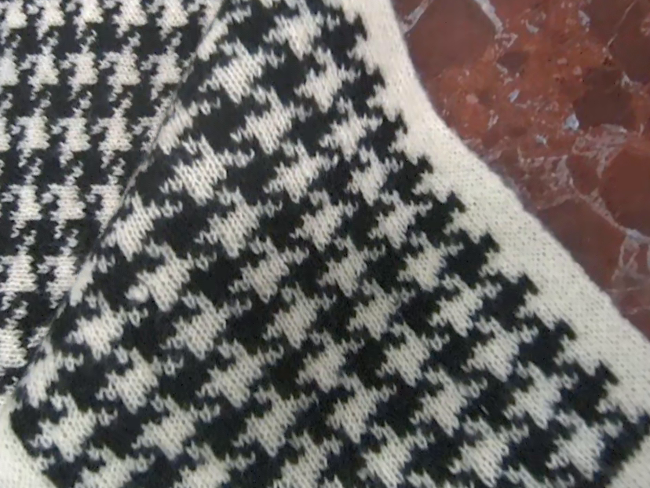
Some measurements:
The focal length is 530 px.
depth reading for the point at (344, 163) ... 18.9 centimeters.
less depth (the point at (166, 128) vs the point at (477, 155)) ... The point at (166, 128).
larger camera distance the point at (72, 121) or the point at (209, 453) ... The point at (72, 121).
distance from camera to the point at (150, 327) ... 17.2 centimeters.
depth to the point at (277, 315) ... 18.2 centimeters.
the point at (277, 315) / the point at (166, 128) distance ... 7.0 centimeters.
